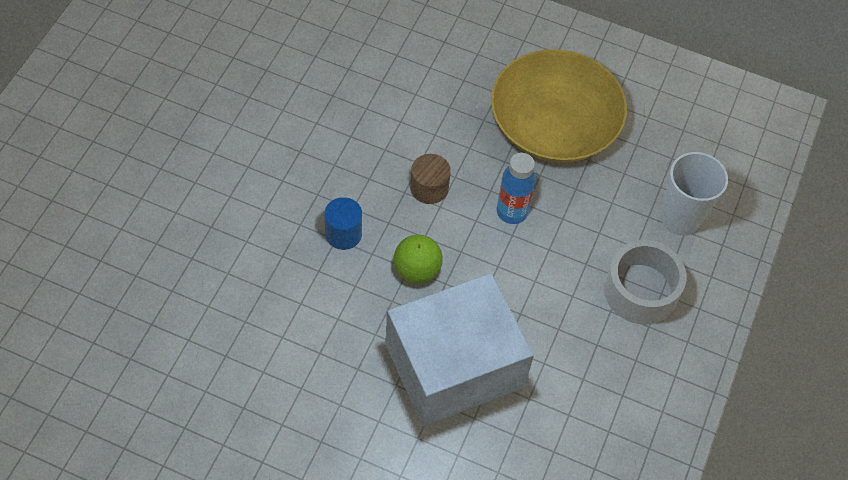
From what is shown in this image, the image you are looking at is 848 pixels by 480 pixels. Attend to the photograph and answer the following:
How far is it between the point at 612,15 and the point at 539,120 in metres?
1.385

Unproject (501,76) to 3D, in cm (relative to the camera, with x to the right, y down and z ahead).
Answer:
(10.3, -21.8, 167.6)

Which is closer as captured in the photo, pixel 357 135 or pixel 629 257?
pixel 629 257

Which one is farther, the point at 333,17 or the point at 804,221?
the point at 804,221

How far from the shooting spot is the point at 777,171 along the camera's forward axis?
168.1 cm

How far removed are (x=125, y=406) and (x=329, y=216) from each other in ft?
1.095

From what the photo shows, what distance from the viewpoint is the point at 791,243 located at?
2705 millimetres

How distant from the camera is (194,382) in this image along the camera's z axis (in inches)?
58.69

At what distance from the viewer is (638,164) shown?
66.01 inches

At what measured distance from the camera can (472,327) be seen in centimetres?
144.1

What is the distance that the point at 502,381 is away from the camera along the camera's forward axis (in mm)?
1457

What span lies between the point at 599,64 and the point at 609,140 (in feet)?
0.380

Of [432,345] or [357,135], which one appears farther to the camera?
[357,135]

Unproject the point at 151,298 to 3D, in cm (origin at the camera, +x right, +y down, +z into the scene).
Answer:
(-33.5, 7.2, 154.4)

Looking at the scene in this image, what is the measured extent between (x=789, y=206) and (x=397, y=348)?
0.573 meters

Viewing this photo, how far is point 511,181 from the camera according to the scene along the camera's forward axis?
1548 millimetres

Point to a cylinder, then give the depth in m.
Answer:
(343, 223), 1.551 m

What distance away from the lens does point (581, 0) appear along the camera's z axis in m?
3.019
